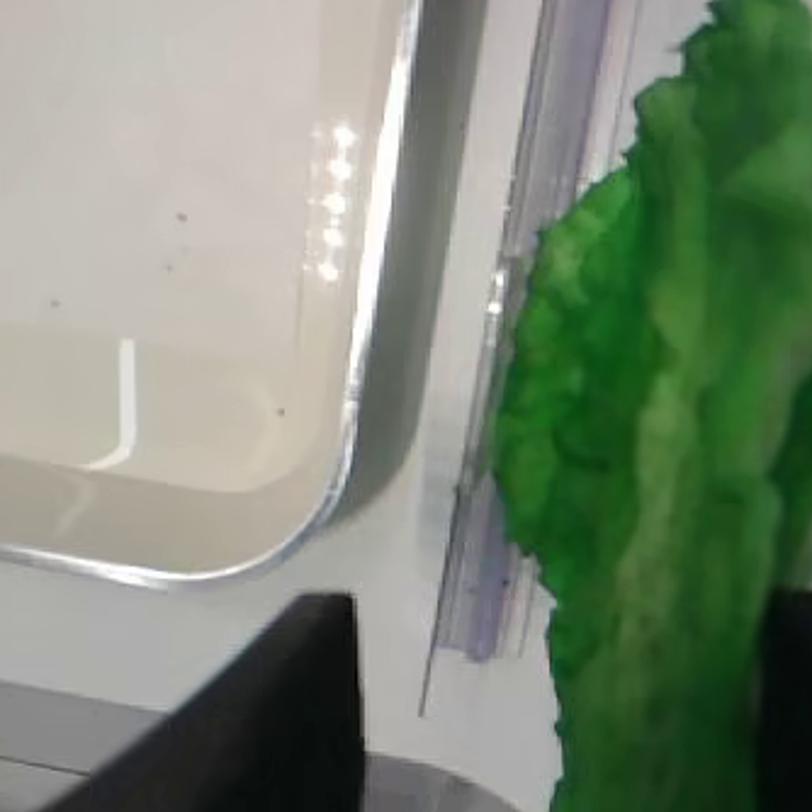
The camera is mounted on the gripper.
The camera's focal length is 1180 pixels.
How far in front of the tool tip does the white tray near (83,215) sit along the approach axis, ignoring sideways offset? 11.5 cm
Break down the path from the hand to the lettuce near (679,390) into its three gripper-frame parts. right by 1.1 cm, then up by 3.2 cm, then back by 0.4 cm
How far do the fingertips need to slide left or right to match up with the white tray near (83,215)? left by 8.8 cm
